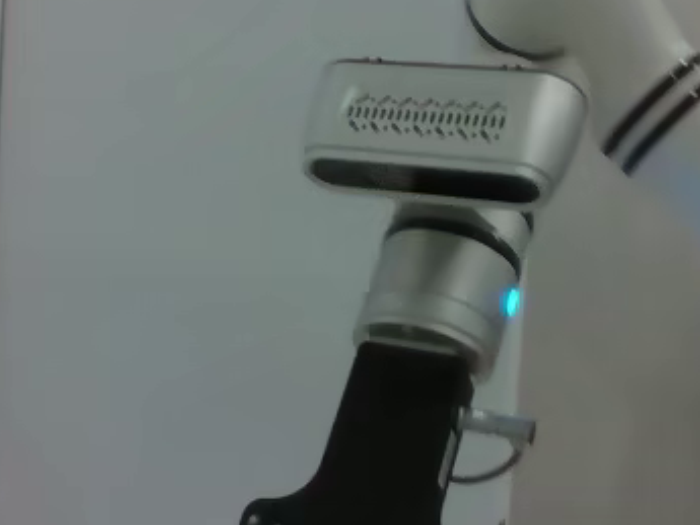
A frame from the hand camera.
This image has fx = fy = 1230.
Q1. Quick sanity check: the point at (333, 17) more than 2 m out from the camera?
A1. no

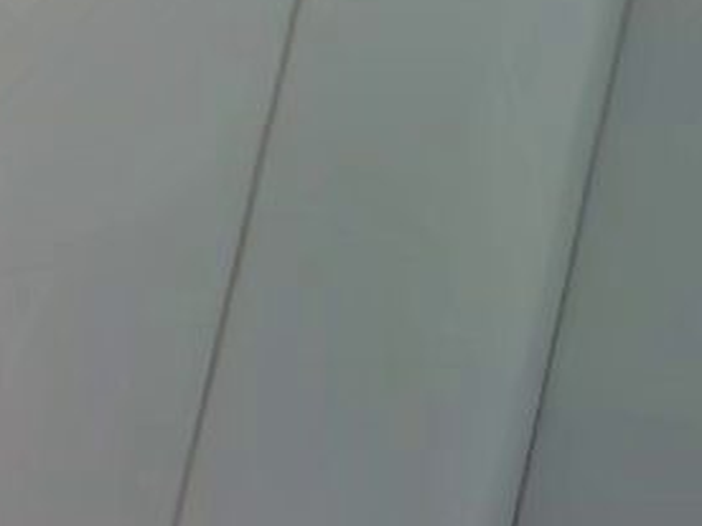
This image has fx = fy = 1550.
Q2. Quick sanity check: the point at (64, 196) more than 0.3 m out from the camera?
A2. yes

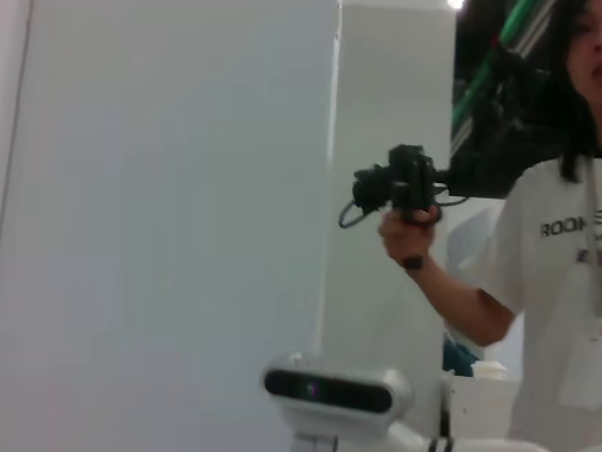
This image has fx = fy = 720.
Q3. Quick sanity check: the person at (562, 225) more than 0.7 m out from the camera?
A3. yes

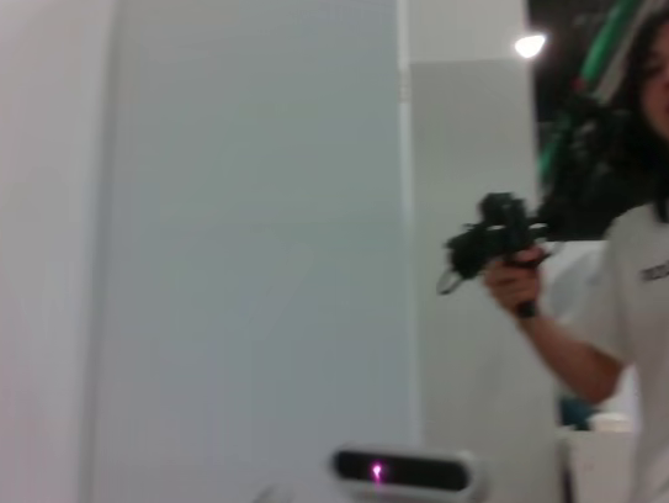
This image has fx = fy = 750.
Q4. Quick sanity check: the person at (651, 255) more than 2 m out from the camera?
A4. no

